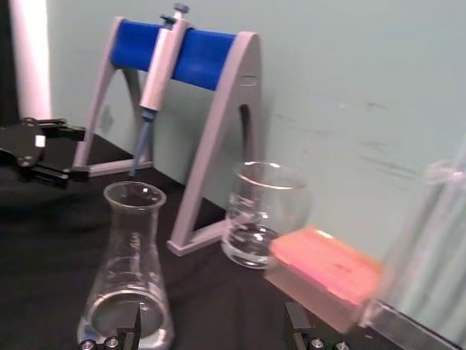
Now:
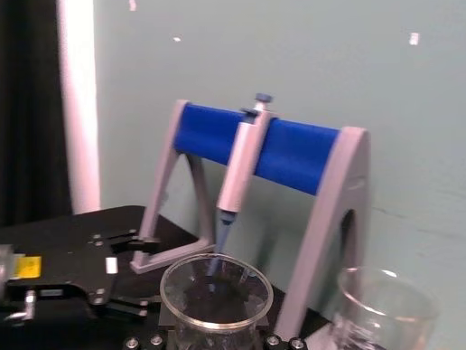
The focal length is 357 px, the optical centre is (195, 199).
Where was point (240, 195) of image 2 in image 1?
[159, 96]
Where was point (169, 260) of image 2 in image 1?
[106, 170]
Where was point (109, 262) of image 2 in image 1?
[38, 139]
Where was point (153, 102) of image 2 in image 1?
[99, 28]
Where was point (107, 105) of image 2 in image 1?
[58, 32]
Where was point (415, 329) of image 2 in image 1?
[285, 198]
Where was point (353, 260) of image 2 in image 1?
[252, 156]
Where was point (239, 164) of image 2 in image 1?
[158, 66]
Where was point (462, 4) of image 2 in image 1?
out of view
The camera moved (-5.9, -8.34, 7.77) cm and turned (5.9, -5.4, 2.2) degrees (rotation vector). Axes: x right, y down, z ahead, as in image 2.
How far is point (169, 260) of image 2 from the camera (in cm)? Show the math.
Same point in image 1: (106, 170)
Lens distortion: small
With the camera's turn undone = (106, 170) rotated by (-5.9, 5.4, -2.2) degrees = (141, 210)
Disparity in y = 210 − 260 = -50 px
Pixels from centre = 210 − 199 = 11 px
Depth = (focal length × move down − pixels from centre × move ahead) ÷ disparity = (357 × (-8.34) − 11 × 7.77) ÷ (-50) = (-2977.38 − 85.47) ÷ (-50) = -3062.85 ÷ (-50) = 61.3 cm
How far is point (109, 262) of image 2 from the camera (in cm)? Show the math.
Same point in image 1: (38, 139)
Lens distortion: small
With the camera's turn undone = (38, 139) rotated by (-5.9, 5.4, -2.2) degrees = (77, 183)
Disparity in y = 183 − 262 = -79 px
Pixels from centre = 183 − 199 = -16 px
Depth = (focal length × move down − pixels from centre × move ahead) ÷ disparity = (357 × (-8.34) − (-16) × 7.77) ÷ (-79) = (-2977.38 − (-124.32)) ÷ (-79) = -2853.06 ÷ (-79) = 36.1 cm
